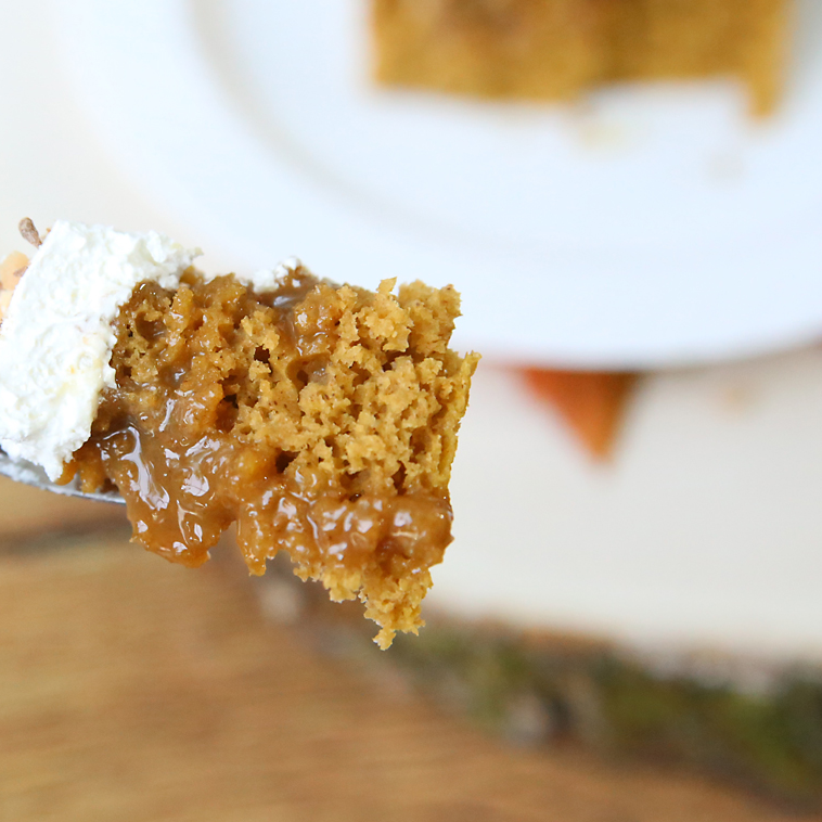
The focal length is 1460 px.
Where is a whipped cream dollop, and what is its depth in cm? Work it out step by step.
Location: (67, 337)
Endpoints: (7, 452), (121, 233)
Apparent size = sqrt((121 - 7)^2 + (452 - 233)^2) = 247 px
Actual size: about 2.7 cm
Depth = focal length * actual size / apparent size = 1460 * 2.7 / 247 = 16.0 cm
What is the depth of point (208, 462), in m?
0.159
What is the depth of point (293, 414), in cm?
15.9
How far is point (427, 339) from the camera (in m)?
0.158
